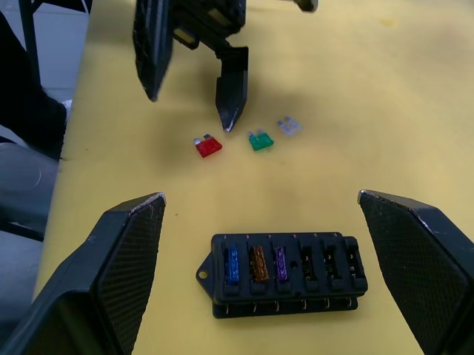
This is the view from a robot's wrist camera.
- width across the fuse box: 48 millimetres.
